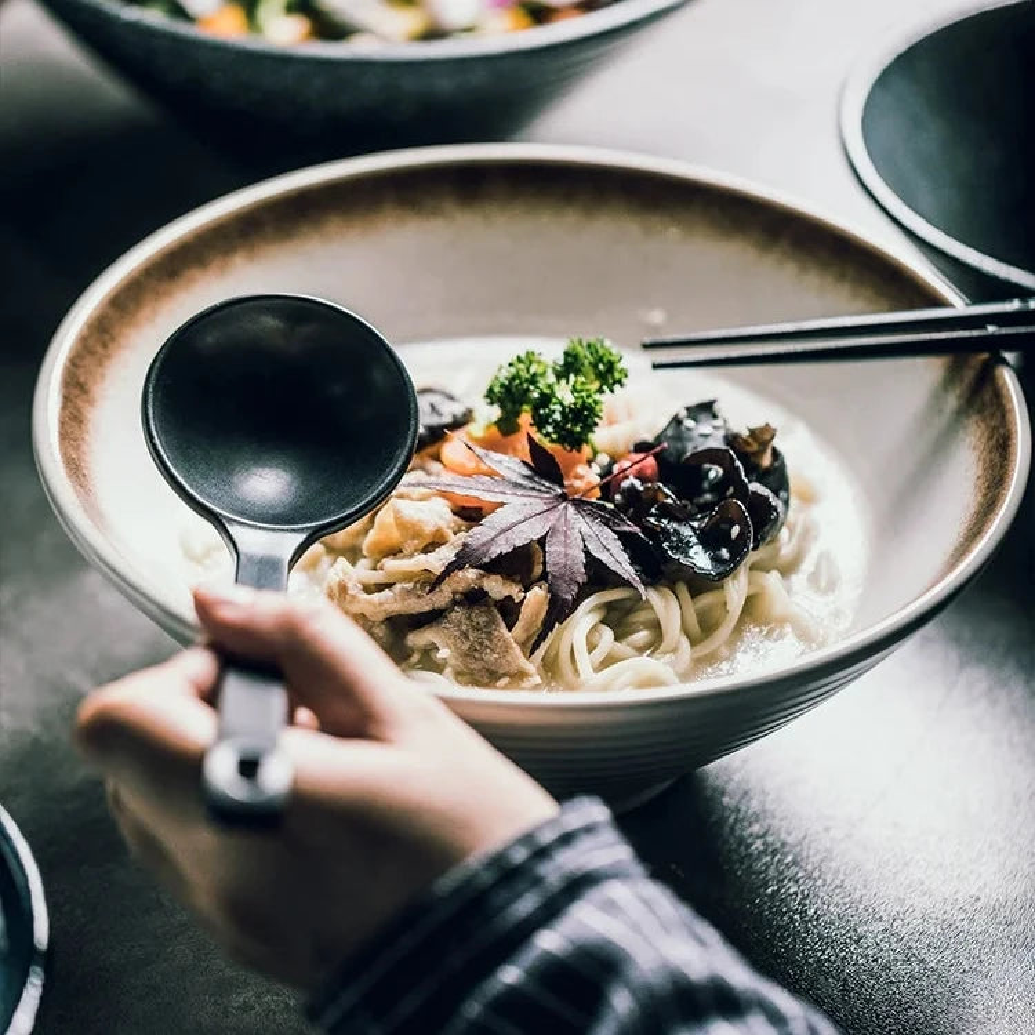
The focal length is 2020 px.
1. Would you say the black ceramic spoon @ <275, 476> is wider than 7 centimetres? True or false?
False.
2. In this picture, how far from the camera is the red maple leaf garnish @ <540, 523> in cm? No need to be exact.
44 centimetres or so.
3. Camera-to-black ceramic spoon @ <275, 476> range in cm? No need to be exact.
43 centimetres, roughly.
